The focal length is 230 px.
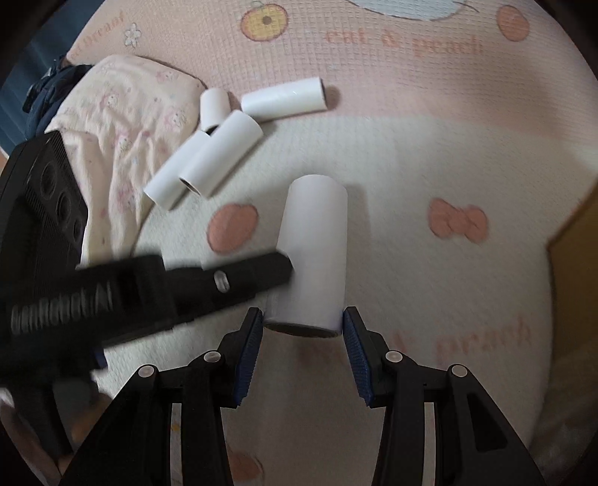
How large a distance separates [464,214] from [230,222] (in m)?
0.208

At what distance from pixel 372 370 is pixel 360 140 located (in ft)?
0.704

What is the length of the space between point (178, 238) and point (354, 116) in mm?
243

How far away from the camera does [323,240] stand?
0.413ft

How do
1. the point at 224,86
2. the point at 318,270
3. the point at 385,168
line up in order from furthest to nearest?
the point at 224,86 → the point at 385,168 → the point at 318,270

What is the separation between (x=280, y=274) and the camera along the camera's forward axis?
0.352 ft

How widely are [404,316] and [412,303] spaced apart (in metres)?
0.011

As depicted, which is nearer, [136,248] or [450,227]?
[450,227]

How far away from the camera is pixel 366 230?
171mm

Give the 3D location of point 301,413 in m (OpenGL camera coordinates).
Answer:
(0.001, -0.108, -0.127)

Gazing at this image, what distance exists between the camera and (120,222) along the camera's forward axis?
214mm

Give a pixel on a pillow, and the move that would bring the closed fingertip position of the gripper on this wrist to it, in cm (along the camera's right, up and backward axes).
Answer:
[122,123], offset (-27.3, 23.3, -10.2)

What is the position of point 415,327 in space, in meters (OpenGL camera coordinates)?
(0.075, -0.049, -0.131)

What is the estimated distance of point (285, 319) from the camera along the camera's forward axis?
0.105 m

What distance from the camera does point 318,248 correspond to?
0.123 metres

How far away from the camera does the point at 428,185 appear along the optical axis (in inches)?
6.77

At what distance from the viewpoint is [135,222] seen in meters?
0.225
